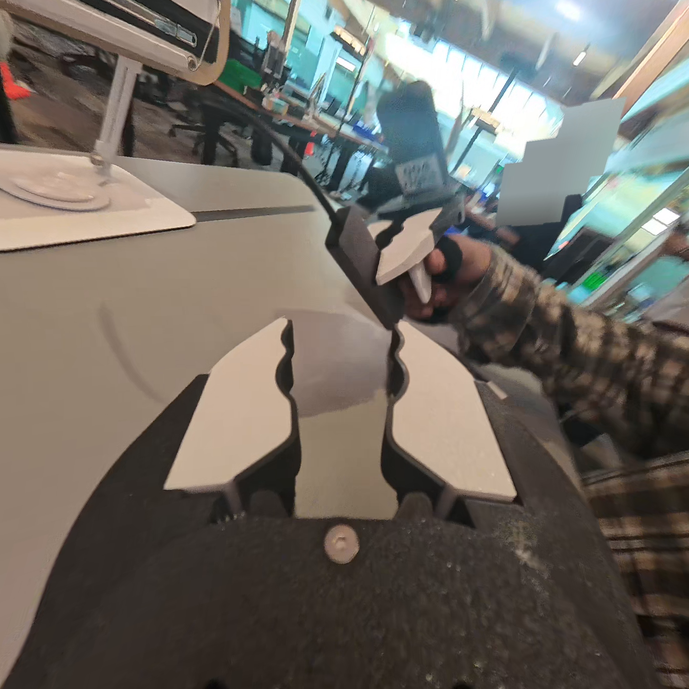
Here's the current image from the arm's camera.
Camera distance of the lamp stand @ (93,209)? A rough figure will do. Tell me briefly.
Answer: Roughly 0.30 metres.
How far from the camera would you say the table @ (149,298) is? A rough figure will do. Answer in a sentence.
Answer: Its depth is about 0.25 metres.
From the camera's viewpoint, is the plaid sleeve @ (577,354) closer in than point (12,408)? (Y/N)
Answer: N
